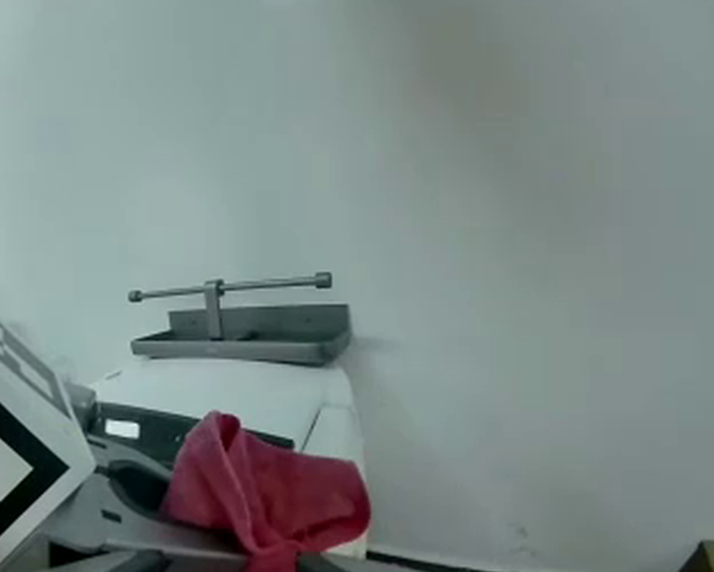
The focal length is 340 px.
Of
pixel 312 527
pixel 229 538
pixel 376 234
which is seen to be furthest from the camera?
pixel 376 234

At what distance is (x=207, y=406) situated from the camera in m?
0.288

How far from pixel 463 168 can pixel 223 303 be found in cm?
35.2

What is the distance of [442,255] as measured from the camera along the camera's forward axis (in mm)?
424

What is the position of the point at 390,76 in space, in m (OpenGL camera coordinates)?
(0.047, 0.227, -0.384)

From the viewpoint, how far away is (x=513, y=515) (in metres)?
0.488

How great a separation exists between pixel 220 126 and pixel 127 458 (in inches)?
16.23

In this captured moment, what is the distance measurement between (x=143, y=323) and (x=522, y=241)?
56.6cm

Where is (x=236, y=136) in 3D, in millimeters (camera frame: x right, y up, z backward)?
(-138, 196, -422)

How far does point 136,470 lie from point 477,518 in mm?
551

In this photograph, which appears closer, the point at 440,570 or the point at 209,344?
the point at 209,344

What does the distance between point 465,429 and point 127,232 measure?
1.926 ft

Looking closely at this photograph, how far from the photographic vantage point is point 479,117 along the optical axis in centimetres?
38.2

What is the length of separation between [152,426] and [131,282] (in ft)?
1.086

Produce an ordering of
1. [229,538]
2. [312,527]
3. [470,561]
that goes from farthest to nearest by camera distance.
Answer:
1. [470,561]
2. [312,527]
3. [229,538]

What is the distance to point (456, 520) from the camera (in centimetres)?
50.9

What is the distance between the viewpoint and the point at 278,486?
0.173m

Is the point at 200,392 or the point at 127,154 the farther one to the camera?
the point at 127,154

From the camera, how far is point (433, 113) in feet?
1.274

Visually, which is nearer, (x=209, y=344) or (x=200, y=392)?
(x=200, y=392)

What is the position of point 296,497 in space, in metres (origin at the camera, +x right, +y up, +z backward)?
(-0.028, -0.120, -0.173)

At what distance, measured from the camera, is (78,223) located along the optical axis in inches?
19.01

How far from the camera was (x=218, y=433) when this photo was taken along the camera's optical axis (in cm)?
17.2
